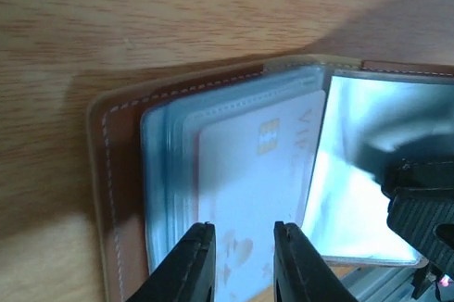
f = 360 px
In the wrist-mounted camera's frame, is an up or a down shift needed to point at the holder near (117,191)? up
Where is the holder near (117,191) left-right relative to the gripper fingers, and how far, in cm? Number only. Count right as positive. -3.4
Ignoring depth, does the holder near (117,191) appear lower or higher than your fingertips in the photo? higher
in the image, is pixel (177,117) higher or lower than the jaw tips higher
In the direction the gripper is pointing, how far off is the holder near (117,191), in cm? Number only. 0.6
